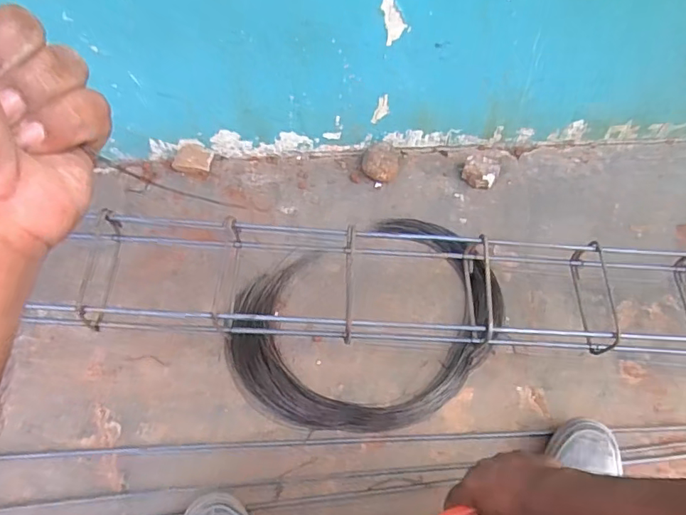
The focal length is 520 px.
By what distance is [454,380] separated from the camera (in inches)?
31.11

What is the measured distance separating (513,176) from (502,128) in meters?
0.09

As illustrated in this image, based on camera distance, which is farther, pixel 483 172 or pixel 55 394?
pixel 483 172

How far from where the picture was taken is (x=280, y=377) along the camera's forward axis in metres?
0.80

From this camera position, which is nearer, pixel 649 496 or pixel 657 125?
pixel 649 496

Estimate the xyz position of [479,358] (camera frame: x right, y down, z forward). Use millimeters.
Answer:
(211, 156, 800)

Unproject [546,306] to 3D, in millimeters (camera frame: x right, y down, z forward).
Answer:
(338, 82, 857)

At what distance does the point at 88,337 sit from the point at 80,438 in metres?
0.15

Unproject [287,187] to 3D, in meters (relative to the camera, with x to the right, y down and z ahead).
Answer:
(-0.102, -0.130, 0.980)

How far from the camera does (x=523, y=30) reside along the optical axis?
2.562ft

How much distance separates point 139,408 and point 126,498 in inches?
4.90

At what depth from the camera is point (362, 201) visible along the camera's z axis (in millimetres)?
969

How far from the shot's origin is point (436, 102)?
2.994 ft

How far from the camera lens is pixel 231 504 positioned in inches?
26.91

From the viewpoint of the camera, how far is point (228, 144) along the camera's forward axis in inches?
38.64

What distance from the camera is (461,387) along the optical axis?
2.591 ft

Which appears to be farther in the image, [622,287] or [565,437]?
[622,287]

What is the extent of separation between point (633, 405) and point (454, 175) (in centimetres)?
48.7

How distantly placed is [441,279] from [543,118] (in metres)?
0.36

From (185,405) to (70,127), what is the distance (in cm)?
64.3

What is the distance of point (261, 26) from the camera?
80.2cm

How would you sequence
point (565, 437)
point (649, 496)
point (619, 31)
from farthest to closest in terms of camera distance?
point (619, 31) > point (565, 437) > point (649, 496)

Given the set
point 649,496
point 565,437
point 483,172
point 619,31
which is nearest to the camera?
point 649,496
